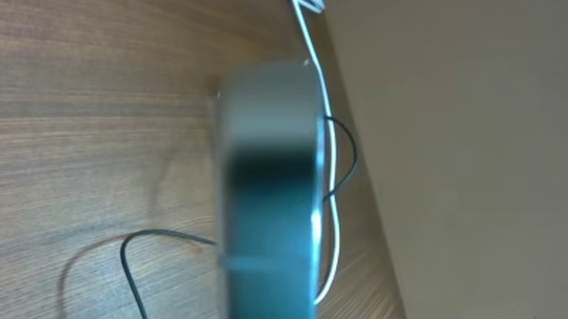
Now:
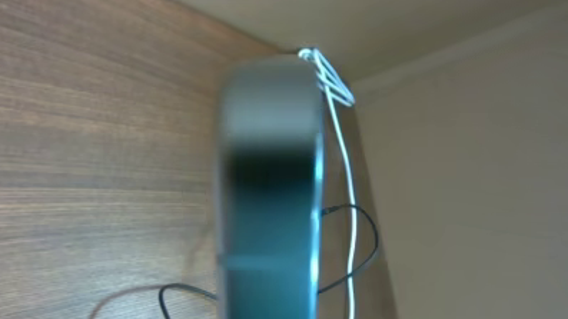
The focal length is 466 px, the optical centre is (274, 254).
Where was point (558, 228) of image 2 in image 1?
[549, 126]
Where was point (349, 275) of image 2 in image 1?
[332, 193]
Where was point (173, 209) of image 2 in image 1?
[125, 136]
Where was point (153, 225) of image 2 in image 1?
[103, 155]
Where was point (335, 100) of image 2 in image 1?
[302, 6]
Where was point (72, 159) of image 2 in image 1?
out of view
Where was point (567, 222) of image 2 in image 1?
[558, 119]
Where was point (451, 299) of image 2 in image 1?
[439, 214]
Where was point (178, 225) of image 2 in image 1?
[132, 154]
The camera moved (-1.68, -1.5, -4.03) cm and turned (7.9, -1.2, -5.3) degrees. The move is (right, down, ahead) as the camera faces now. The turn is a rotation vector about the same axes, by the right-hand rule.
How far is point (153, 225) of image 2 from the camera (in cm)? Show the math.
In image 1: (103, 155)
Lens distortion: small
Without the rotation = (103, 155) rotated by (-7.9, 1.2, 5.3) degrees = (124, 207)
Shift in x = 124 - 153 = -29 px
Pixels from centre = 124 - 274 = -150 px
Depth = (focal length * move right - pixels from centre * move ahead) / shift = (466 * (-1.68) - (-150) * (-4.03)) / (-29) = (-782.88 - 604.5) / (-29) = -1387.38 / (-29) = 47.8 cm
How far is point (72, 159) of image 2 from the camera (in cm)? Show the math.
In image 1: out of view, so can't triangulate
Depth by eye: about 40.5 cm
